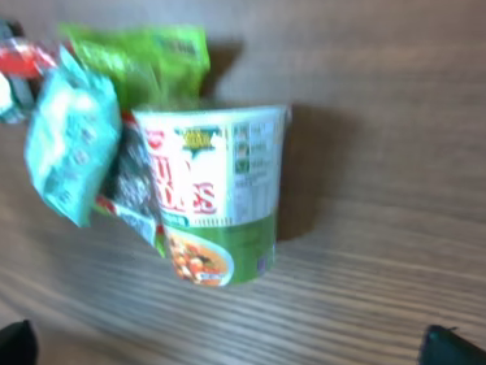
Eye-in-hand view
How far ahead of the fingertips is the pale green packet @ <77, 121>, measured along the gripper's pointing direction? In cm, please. Around 24.0 cm to go.
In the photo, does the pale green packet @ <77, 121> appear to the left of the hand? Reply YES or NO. YES
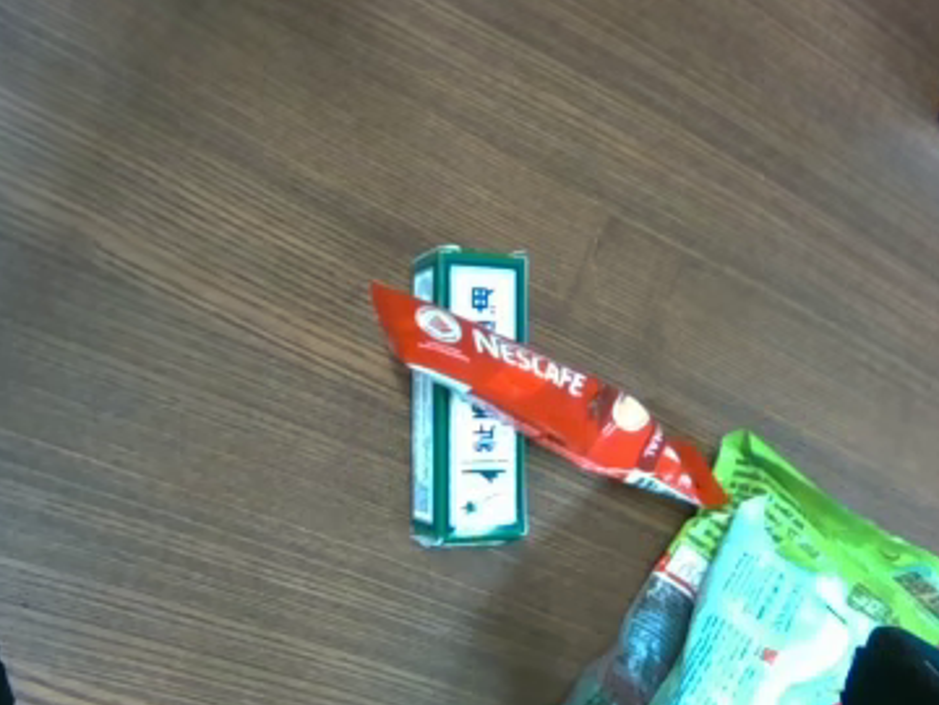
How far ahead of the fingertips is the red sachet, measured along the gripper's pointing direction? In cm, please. Around 17.8 cm to go.
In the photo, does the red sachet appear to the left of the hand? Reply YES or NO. NO
